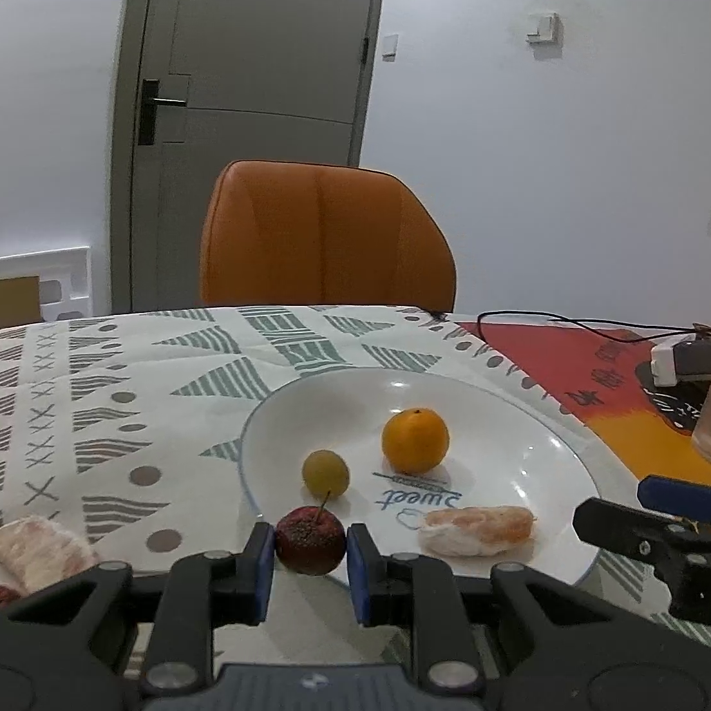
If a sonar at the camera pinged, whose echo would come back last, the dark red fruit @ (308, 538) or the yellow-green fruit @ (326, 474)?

the yellow-green fruit

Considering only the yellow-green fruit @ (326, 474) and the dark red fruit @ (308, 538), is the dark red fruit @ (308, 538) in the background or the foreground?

the foreground

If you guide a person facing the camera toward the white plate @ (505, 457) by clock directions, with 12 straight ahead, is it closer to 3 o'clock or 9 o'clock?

9 o'clock

